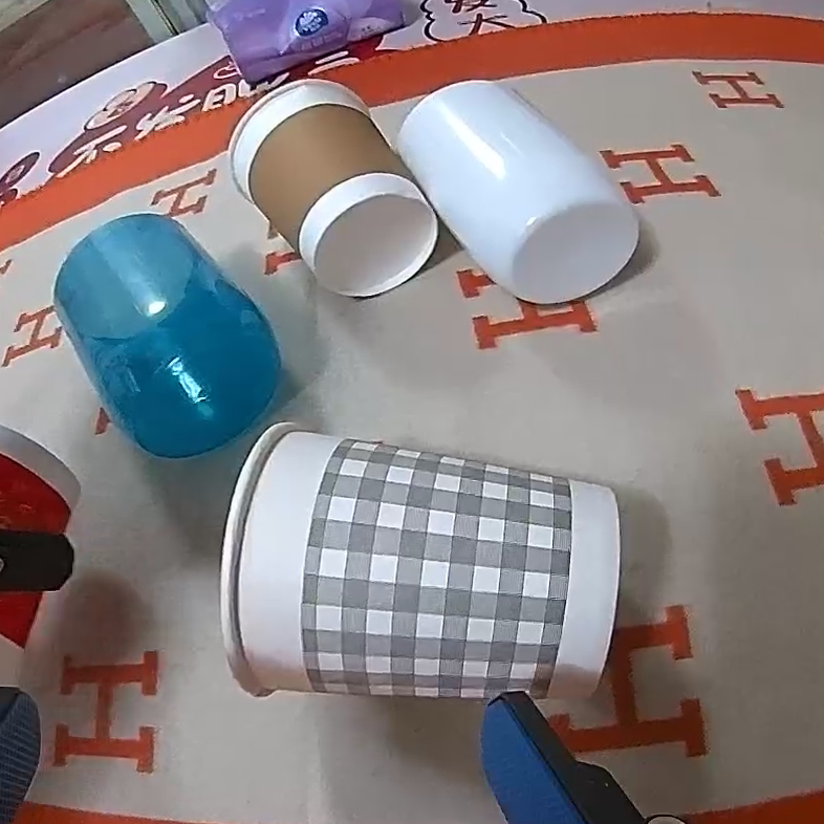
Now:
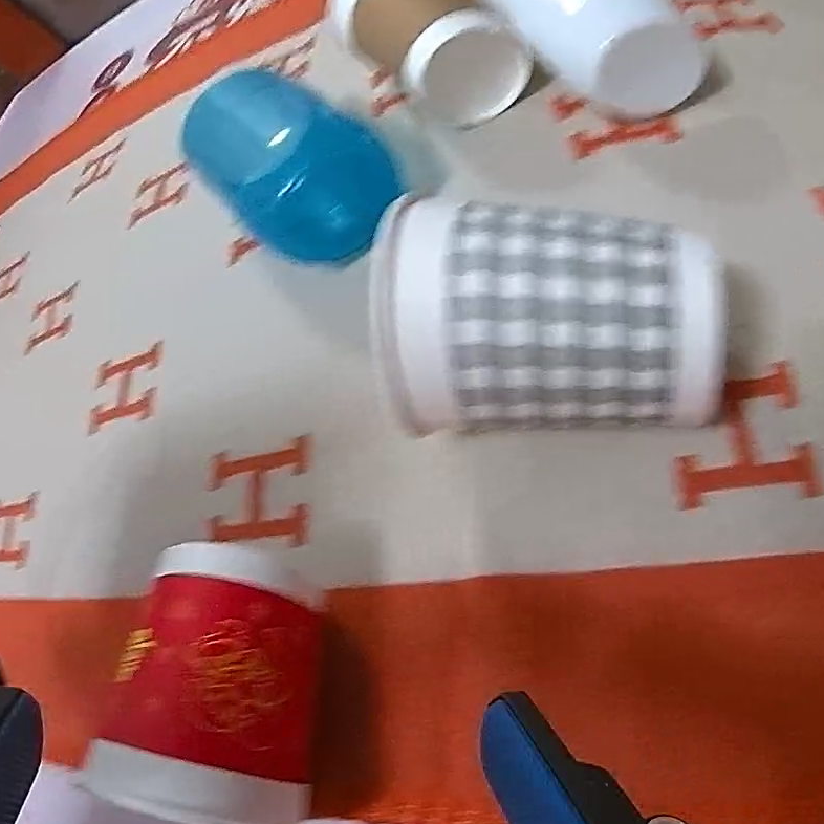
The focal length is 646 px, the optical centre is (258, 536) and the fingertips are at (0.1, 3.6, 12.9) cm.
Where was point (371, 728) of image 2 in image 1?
out of view
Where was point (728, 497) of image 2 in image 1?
[604, 759]
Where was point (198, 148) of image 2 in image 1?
[74, 298]
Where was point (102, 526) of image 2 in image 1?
out of view
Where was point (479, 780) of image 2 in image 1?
out of view
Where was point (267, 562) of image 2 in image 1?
[112, 786]
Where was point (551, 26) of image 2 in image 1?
[467, 196]
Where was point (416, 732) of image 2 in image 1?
out of view
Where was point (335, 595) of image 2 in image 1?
out of view
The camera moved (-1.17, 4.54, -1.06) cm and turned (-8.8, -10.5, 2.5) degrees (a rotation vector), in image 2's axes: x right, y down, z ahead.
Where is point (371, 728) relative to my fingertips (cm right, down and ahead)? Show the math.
Same point in image 1: out of view, so can't triangulate
Depth by eye ≈ 19.8 cm
Right of the camera ≈ 3.6 cm
Down from the camera ≈ 6.1 cm
From the fingertips = (right, down, depth) − fingertips = (3.6, 6.1, 19.8) − (0.1, 3.6, 12.9) = (3.5, 2.5, 6.9) cm
Between the fingers? no
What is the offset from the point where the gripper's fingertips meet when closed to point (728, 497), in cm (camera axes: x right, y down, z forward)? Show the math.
Same point in image 1: (604, 759)
Lens distortion: too large to triangulate
Depth by eye ≈ 14.9 cm
Right of the camera ≈ 13.5 cm
Down from the camera ≈ -1.1 cm
From the fingertips = (right, down, depth) − fingertips = (13.5, -1.1, 14.9) − (0.1, 3.6, 12.9) = (13.4, -4.7, 2.0) cm
Between the fingers? no
